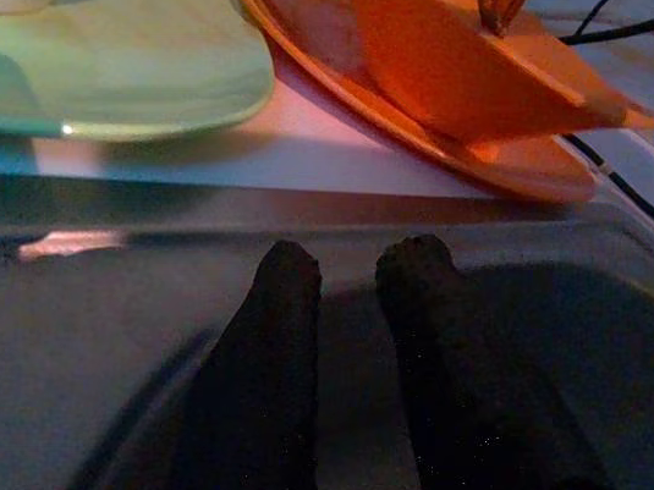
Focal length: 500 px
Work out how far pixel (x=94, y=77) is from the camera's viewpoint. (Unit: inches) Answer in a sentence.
Pixel (x=94, y=77) sits about 5.0 in away.
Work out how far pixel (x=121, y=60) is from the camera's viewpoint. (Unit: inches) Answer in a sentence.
Pixel (x=121, y=60) sits about 5.4 in away.
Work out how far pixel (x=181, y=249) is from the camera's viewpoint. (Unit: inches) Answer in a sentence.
Pixel (x=181, y=249) sits about 4.6 in away.
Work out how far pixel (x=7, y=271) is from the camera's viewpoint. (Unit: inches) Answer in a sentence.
Pixel (x=7, y=271) sits about 3.6 in away.
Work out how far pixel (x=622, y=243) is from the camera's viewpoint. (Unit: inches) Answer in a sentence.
Pixel (x=622, y=243) sits about 11.8 in away.
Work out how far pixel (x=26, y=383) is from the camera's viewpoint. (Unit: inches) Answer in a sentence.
Pixel (x=26, y=383) sits about 3.2 in away.
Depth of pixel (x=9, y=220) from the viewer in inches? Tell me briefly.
Looks like 3.8 in.
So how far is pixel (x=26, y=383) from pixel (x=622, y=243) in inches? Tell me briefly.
Somewhere around 12.5 in.
